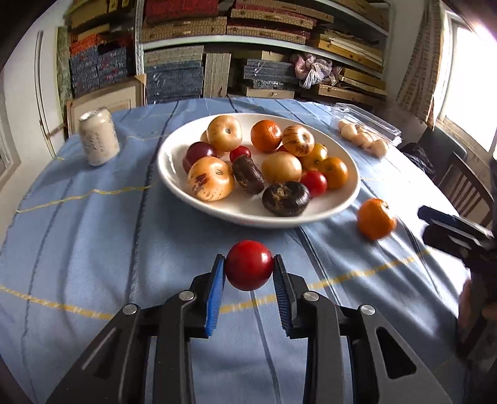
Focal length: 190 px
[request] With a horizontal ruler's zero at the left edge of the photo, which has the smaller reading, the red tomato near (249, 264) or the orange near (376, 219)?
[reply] the red tomato
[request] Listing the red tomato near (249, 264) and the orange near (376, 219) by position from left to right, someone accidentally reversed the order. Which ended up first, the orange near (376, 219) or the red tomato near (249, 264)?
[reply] the orange
